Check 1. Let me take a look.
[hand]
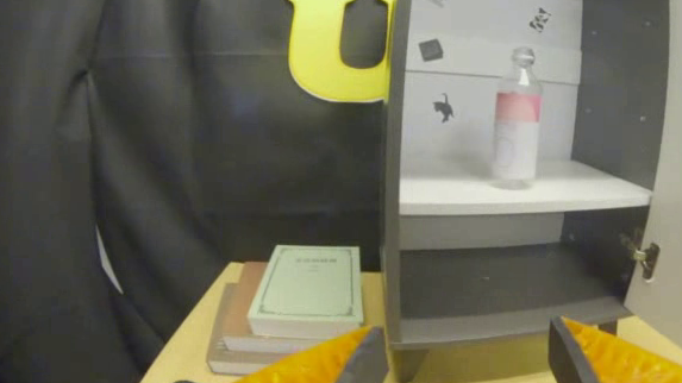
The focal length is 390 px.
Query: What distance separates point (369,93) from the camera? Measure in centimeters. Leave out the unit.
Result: 81.5
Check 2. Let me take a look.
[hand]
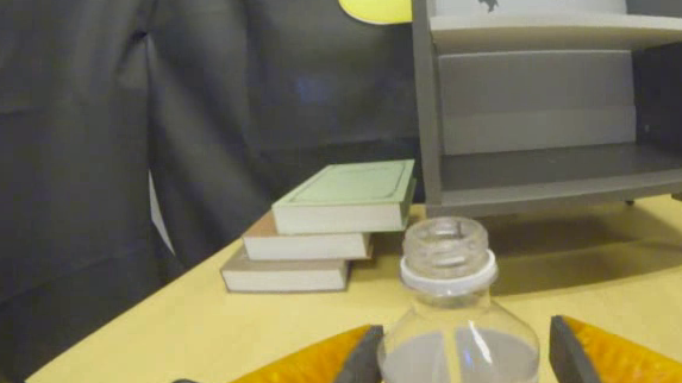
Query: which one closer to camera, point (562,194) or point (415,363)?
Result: point (415,363)
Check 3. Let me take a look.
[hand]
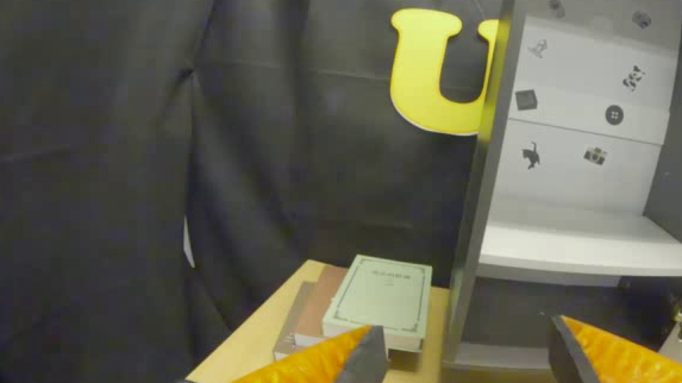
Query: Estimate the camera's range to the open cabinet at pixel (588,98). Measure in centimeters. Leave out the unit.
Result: 57.8
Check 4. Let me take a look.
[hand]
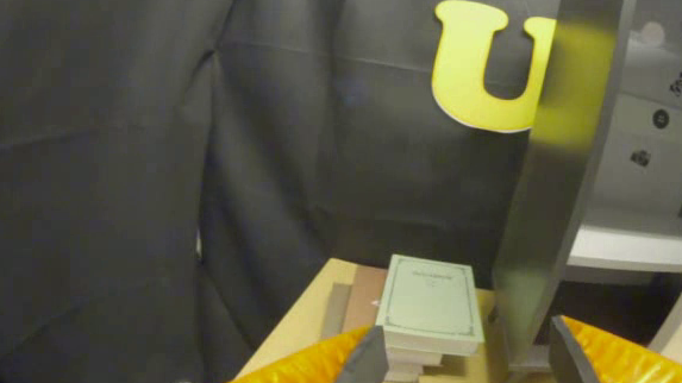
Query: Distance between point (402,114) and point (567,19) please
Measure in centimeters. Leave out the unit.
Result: 44.1
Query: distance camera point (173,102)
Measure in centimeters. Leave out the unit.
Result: 78.8
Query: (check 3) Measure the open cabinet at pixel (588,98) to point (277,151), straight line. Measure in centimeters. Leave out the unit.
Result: 75.5
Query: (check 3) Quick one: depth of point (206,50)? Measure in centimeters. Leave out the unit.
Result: 95.1
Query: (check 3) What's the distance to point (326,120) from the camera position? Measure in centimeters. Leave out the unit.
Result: 93.1
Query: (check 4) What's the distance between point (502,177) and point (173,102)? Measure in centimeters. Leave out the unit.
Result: 79.1
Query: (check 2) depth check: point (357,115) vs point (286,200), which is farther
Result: point (357,115)
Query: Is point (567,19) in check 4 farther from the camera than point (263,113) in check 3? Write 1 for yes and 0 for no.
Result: 0
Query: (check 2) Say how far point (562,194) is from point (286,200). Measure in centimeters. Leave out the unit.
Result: 35.9
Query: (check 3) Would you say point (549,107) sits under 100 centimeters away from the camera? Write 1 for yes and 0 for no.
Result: 1
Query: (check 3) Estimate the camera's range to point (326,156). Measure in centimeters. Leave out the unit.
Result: 95.8
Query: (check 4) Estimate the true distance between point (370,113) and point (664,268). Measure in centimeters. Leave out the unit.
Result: 70.0
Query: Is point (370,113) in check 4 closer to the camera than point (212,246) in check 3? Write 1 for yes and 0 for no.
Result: 1
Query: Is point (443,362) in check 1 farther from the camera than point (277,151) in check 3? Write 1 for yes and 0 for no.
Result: 0
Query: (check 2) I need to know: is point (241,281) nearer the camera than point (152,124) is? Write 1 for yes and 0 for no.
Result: 1
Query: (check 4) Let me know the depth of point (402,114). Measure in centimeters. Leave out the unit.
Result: 84.5
